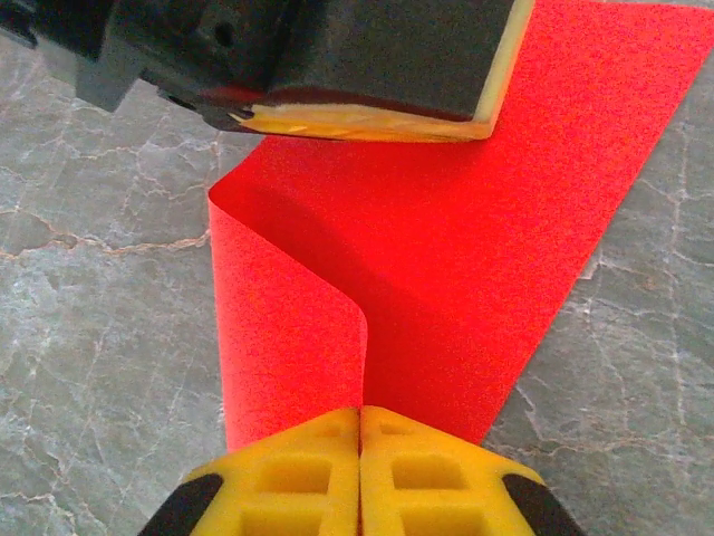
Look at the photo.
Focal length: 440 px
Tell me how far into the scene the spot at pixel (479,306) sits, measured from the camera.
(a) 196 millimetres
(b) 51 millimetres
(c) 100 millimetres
c
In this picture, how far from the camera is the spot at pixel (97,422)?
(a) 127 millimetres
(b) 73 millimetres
a
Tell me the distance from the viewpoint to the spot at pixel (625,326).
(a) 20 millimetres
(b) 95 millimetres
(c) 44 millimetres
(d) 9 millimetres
b
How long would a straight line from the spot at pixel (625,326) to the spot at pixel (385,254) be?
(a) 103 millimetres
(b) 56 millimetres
b
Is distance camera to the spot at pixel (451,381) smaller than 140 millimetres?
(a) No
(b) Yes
b
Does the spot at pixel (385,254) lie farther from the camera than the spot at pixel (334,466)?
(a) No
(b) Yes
b
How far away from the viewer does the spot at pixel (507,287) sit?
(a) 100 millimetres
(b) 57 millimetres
a
